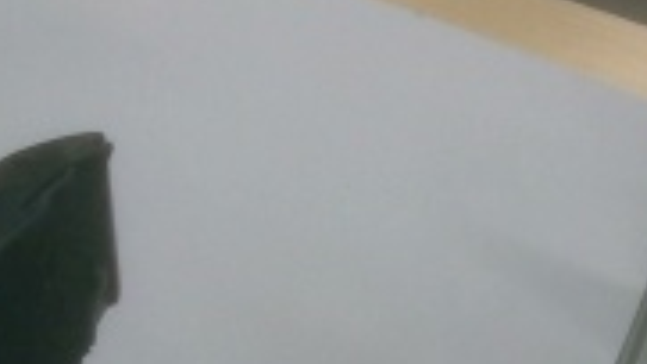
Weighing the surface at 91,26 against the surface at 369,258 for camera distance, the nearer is the surface at 369,258.
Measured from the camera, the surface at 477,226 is 11 inches away.
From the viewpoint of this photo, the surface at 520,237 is 11 inches away.
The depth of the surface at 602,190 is 12 inches.
